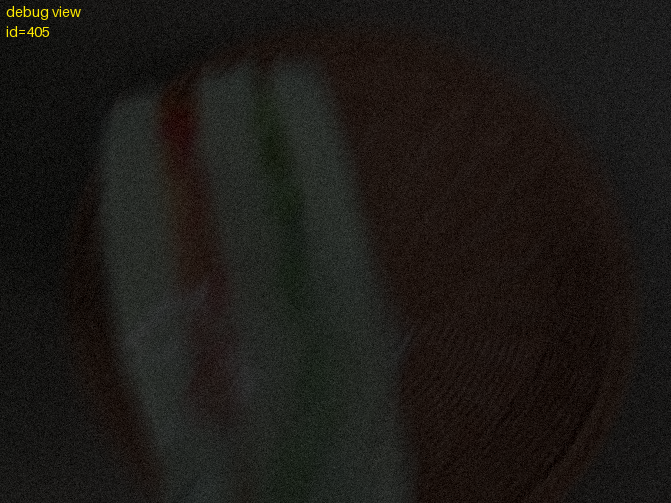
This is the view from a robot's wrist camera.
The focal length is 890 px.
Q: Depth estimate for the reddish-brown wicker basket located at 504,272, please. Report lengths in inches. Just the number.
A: 18.8
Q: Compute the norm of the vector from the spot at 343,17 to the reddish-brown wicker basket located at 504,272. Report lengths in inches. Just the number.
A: 6.3
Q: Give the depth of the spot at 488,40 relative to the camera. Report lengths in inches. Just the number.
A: 18.1
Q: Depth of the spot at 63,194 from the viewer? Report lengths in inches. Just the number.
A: 20.3
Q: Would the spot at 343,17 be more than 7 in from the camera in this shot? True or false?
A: true
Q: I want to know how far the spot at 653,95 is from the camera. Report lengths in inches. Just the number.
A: 17.9
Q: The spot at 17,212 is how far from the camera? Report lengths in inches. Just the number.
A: 20.5
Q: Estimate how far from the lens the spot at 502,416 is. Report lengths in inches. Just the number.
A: 19.7
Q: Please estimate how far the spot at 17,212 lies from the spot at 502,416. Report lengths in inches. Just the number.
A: 11.8
